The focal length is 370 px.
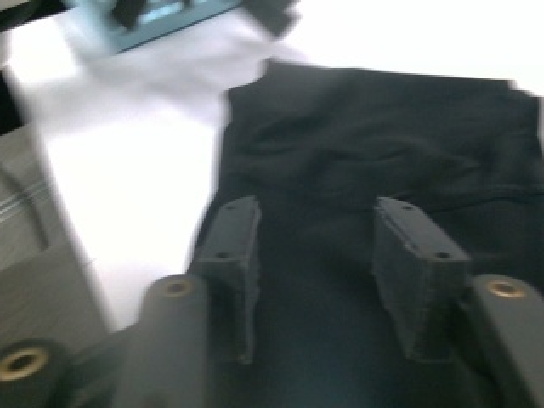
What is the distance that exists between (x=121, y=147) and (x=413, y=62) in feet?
0.819

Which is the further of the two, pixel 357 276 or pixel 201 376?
pixel 357 276

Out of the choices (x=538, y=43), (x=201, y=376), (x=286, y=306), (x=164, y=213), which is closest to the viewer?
(x=201, y=376)

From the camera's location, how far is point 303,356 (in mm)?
170

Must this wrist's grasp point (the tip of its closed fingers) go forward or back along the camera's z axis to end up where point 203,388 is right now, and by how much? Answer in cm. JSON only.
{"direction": "back", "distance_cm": 6.3}

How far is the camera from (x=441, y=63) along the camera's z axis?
30.4cm

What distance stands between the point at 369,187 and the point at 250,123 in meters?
0.104

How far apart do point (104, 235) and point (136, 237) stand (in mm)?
22

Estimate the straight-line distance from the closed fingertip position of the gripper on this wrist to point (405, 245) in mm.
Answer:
37

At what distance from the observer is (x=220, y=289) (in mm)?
74

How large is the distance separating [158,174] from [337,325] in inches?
6.31

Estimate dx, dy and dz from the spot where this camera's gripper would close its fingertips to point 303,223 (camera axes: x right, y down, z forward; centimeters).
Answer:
(0.6, 0.5, 10.3)

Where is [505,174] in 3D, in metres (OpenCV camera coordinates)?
(0.140, -0.018, 0.216)

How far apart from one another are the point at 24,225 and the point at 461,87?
1.299 meters

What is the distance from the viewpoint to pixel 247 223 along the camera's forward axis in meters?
0.090

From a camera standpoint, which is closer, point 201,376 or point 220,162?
point 201,376

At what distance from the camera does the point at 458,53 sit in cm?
31.0

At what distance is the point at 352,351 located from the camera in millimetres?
168

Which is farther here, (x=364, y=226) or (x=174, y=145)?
(x=174, y=145)

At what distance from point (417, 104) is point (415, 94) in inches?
0.46

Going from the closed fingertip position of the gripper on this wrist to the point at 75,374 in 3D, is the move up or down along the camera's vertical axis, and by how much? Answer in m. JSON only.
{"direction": "down", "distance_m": 0.020}

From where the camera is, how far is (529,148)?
22.7 cm

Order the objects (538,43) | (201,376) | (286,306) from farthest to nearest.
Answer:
(538,43) → (286,306) → (201,376)

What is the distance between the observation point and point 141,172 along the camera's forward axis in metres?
0.265

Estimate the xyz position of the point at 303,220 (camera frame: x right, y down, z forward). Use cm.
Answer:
(1.9, 0.9, 21.7)

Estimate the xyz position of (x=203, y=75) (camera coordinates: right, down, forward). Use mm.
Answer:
(-63, -117, 339)

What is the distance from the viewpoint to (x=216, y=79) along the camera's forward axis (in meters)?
0.332
